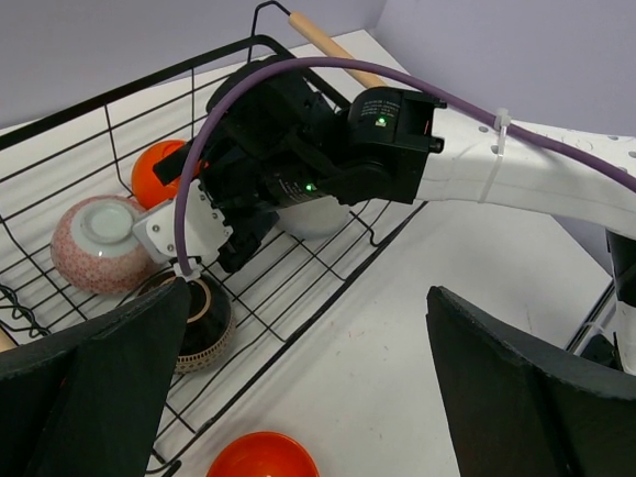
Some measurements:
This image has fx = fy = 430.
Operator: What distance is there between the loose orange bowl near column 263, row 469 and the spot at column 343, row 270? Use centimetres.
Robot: 26.8
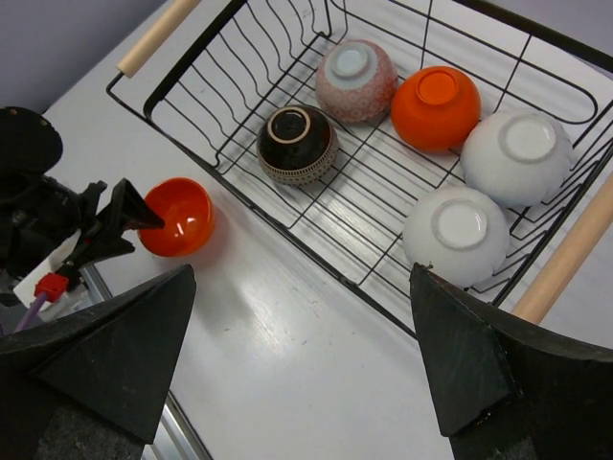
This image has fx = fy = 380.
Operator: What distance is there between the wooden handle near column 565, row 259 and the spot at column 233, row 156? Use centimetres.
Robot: 45.0
